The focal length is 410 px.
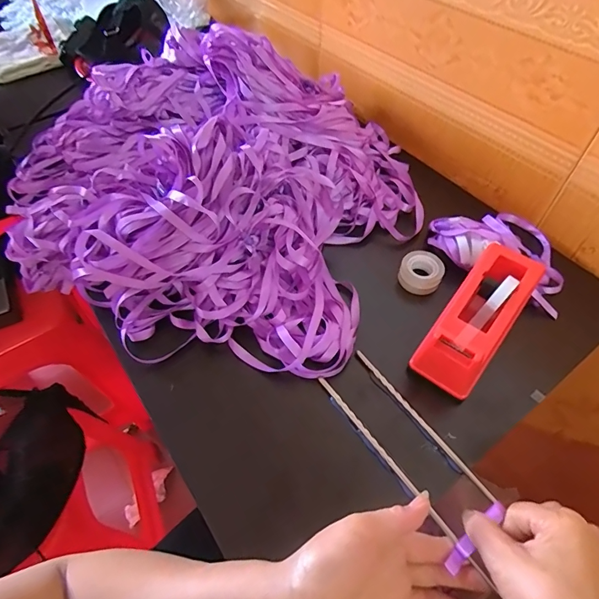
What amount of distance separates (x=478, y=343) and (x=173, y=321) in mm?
303

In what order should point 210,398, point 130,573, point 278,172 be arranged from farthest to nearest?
point 278,172 > point 210,398 > point 130,573

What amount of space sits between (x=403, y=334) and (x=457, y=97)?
0.331m

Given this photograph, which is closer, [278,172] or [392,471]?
[392,471]

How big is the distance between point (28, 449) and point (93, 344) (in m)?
0.312

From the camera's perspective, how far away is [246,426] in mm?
397

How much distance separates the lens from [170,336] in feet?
1.430

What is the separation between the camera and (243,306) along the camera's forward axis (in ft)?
1.436

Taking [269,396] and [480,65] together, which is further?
[480,65]

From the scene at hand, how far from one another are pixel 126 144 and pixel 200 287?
0.864ft

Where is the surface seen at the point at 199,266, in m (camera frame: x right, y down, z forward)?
(-0.106, -0.034, 0.432)

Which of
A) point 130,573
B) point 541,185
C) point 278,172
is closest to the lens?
point 130,573

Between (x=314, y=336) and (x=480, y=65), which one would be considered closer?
(x=314, y=336)

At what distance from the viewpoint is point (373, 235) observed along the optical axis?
21.38 inches

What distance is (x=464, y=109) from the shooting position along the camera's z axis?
557mm

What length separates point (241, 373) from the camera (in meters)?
0.417

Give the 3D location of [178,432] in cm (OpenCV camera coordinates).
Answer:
(-11.6, 12.7, 39.1)

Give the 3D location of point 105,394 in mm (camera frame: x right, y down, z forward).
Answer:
(-476, 233, 1001)

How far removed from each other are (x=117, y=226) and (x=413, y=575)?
0.416 meters

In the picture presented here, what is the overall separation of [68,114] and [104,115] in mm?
69

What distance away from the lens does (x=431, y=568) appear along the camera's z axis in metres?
0.317

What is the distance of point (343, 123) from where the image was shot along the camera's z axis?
1.843ft

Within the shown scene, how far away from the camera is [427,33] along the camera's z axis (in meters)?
0.536
